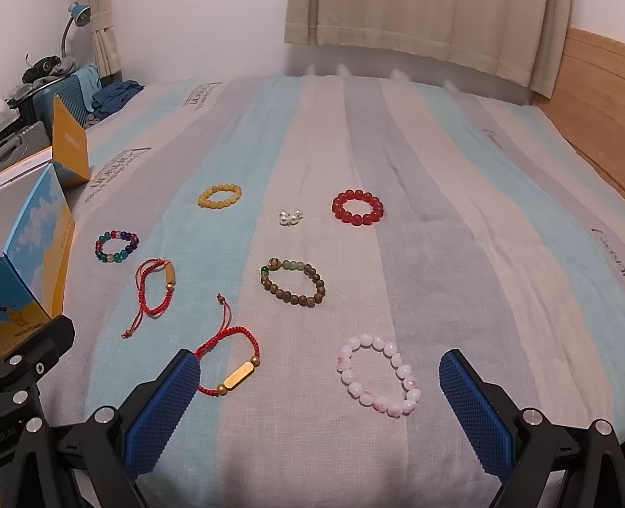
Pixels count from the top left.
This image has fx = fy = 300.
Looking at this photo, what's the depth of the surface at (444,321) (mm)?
266 mm
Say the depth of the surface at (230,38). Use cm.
99 cm
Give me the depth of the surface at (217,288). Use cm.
29 cm
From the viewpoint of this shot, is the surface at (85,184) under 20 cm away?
no
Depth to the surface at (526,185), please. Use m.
0.52 m
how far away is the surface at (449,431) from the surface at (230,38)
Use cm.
142 cm
